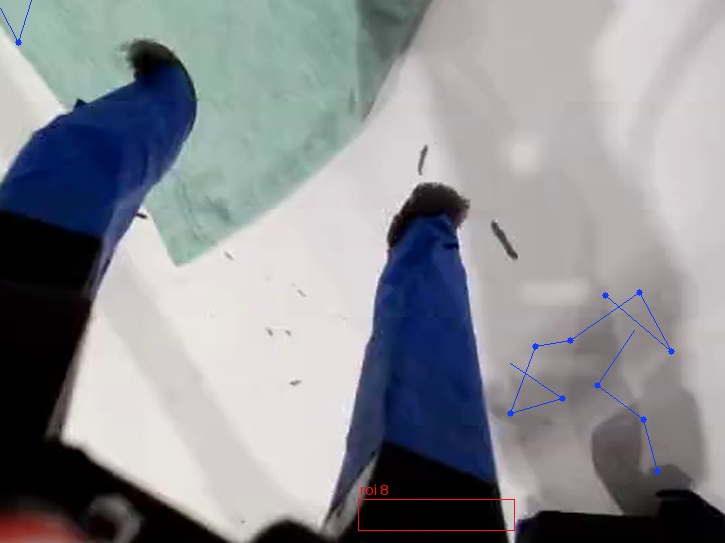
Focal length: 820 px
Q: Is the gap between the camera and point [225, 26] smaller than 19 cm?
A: No
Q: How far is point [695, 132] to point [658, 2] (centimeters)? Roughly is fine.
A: I'd say 4 cm.
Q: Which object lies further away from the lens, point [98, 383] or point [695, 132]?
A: Probably point [98, 383].
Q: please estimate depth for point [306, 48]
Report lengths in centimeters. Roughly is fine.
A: Estimated at 28 cm.
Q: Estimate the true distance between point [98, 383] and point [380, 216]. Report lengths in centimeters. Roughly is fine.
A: 18 cm or so.
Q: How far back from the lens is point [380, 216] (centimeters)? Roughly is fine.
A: The camera is 30 cm from point [380, 216].
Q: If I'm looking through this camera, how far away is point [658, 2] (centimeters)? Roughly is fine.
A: It's roughly 24 cm from the lens.
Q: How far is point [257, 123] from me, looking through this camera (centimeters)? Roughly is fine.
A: About 30 cm.
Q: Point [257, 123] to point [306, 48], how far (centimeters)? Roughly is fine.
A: roughly 4 cm
